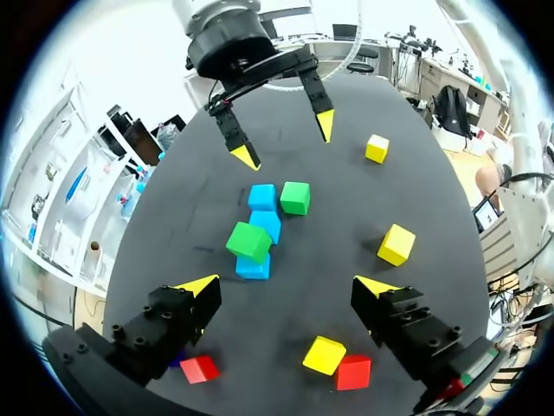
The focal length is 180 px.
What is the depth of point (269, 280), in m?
0.199
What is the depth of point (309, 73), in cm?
14.8
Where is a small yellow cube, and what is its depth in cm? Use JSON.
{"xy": [377, 145], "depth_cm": 23.6}
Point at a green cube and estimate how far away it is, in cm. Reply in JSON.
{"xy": [248, 242], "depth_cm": 16.4}
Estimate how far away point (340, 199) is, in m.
0.237
